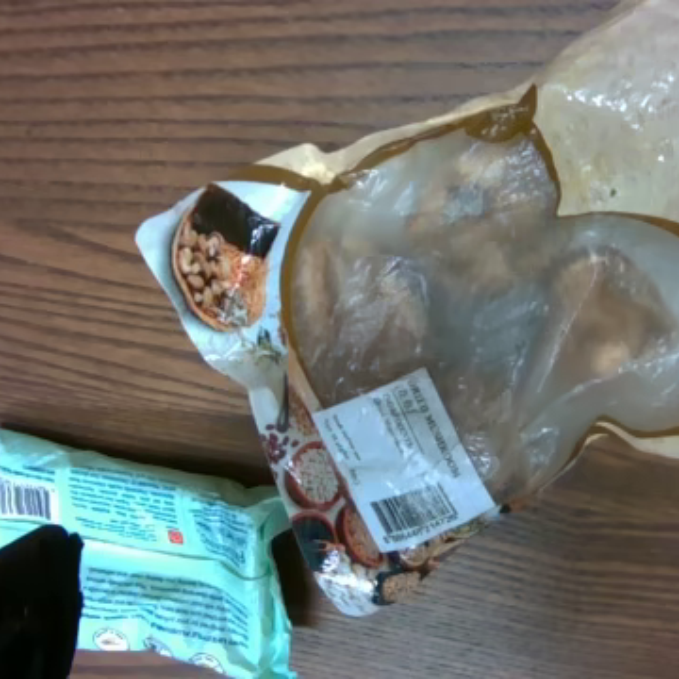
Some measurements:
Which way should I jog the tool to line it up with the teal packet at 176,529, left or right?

Left.

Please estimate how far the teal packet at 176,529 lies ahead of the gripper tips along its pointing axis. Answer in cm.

8.7 cm.

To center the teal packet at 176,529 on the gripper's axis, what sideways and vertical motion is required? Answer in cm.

Left: 7.7 cm, down: 7.3 cm.

